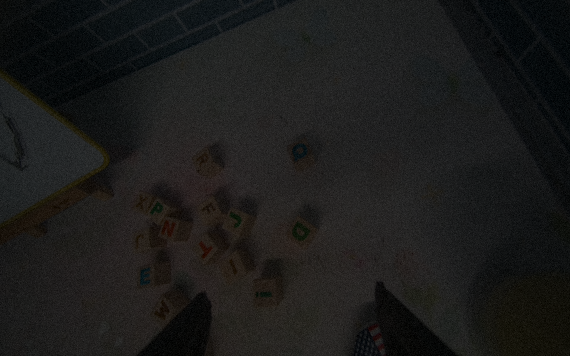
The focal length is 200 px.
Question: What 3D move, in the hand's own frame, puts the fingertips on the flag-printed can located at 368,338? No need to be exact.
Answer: 82 millimetres to the right, 137 millimetres down, 57 millimetres forward

